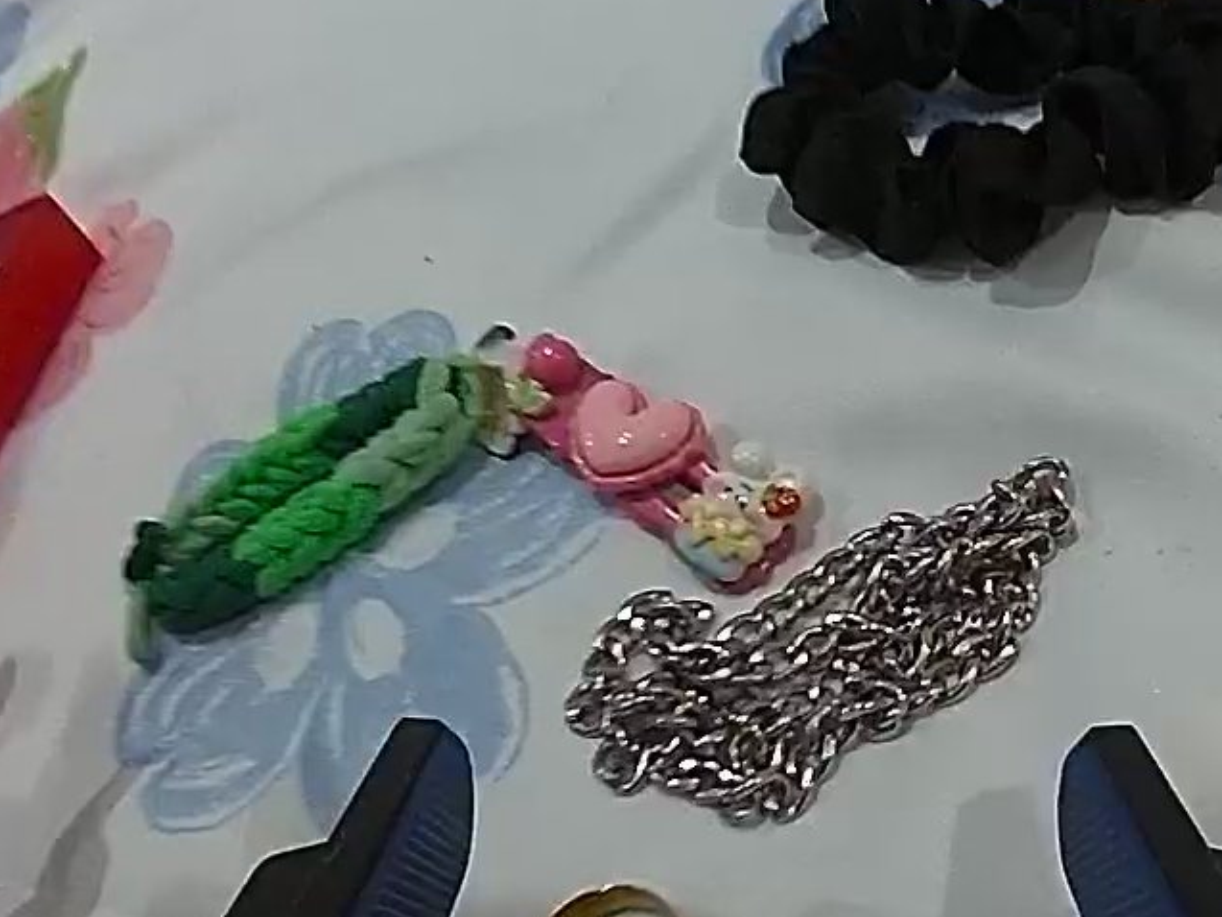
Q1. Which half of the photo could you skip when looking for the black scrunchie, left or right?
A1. left

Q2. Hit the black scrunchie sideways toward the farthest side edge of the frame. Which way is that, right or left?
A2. left

